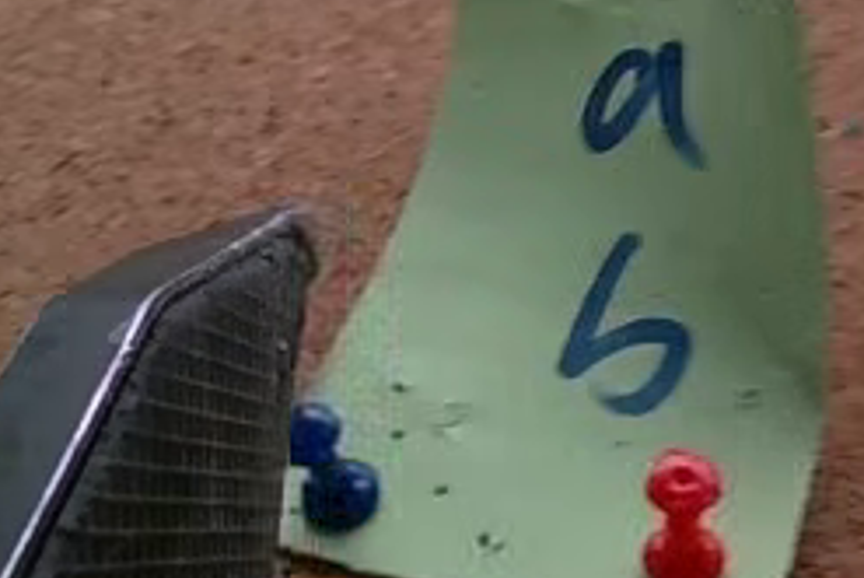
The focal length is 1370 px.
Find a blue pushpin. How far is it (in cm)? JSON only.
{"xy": [341, 488], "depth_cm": 12.9}
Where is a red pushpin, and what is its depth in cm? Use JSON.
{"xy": [683, 558], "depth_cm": 11.8}
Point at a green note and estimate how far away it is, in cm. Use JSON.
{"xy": [599, 289], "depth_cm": 14.6}
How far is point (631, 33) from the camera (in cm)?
15.0
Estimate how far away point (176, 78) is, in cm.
17.6
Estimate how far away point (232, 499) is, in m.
0.082
